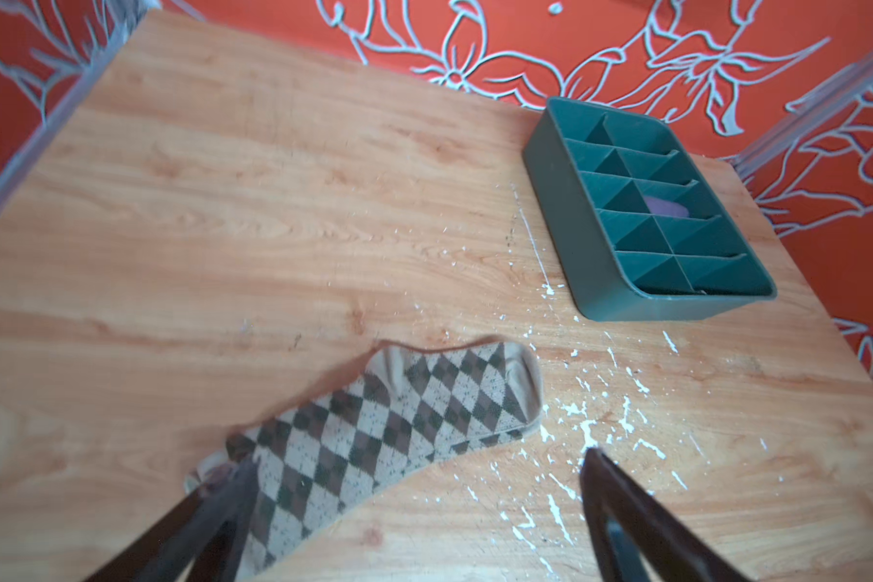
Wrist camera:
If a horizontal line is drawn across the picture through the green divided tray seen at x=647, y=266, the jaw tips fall below it.
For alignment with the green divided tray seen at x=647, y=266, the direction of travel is right.
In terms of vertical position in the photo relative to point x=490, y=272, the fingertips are further down.
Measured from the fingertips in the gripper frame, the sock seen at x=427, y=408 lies 0.016 meters right, 0.143 meters down and 0.157 meters forward.
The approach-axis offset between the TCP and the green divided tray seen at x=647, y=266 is 0.317 meters.
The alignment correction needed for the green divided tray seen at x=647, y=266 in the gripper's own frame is 0.305 meters right and 0.084 meters down.
